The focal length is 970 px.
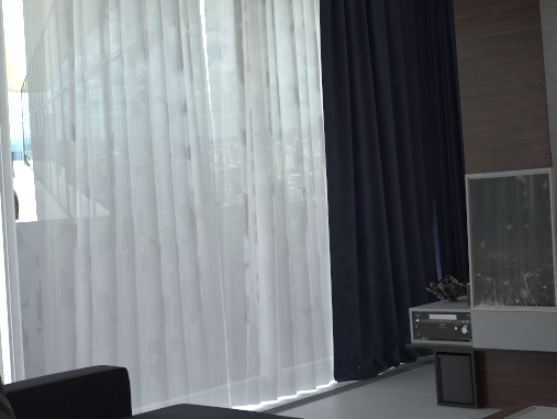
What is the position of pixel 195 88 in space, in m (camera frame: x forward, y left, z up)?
(5.27, 0.45, 0.65)

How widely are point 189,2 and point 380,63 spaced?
162 centimetres

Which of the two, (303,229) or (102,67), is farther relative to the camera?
(303,229)

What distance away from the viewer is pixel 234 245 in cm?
543

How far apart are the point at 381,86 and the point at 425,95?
1.83 ft

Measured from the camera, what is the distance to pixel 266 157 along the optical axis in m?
5.59

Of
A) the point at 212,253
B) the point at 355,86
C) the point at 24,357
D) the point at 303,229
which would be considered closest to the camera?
the point at 24,357

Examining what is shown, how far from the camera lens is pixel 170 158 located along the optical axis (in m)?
5.09

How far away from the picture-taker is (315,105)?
5.96 meters

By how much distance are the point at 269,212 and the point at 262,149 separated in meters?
0.37

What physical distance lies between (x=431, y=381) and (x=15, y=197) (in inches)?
104

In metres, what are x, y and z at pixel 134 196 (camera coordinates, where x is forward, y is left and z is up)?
(4.98, 0.72, 0.07)

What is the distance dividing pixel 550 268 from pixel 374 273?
180 centimetres

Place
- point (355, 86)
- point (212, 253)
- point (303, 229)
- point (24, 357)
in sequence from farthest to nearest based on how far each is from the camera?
point (355, 86), point (303, 229), point (212, 253), point (24, 357)

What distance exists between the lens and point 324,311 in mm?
5996

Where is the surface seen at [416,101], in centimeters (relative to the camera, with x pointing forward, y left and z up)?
(668, -96, 75)

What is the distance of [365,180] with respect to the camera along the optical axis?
6214mm

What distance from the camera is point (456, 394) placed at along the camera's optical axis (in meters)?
5.04

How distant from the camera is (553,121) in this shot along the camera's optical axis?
15.4 feet

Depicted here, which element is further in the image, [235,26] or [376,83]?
[376,83]

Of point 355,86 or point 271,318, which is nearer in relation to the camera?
point 271,318

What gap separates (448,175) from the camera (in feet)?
22.2

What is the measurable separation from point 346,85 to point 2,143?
2332 millimetres
